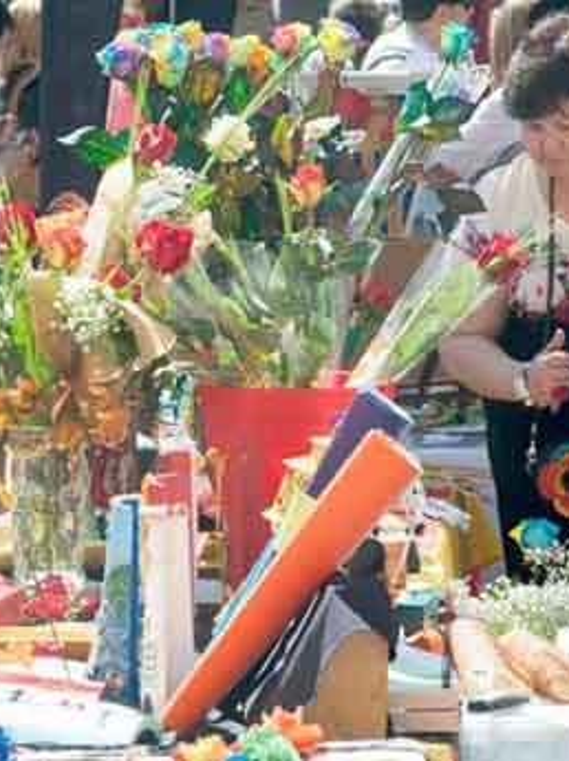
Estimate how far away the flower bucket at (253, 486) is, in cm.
419.5
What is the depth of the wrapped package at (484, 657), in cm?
414.1
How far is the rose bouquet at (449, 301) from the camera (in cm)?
435.9
